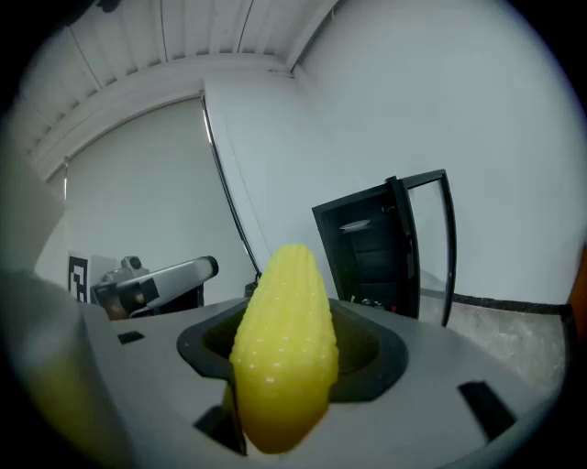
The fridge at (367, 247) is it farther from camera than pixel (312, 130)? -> No.
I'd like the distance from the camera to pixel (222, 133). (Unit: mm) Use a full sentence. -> The distance between the lens and pixel (222, 133) is 844 mm.
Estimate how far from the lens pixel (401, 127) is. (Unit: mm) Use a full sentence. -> The camera is separated from pixel (401, 127) by 682 mm.
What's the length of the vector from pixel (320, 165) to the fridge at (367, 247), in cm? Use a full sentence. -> The vector from pixel (320, 165) to the fridge at (367, 247) has a length of 82.2 cm.
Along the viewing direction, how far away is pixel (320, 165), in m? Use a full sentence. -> Pixel (320, 165) sits 1.177 m from the camera.
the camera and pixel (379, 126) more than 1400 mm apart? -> No.
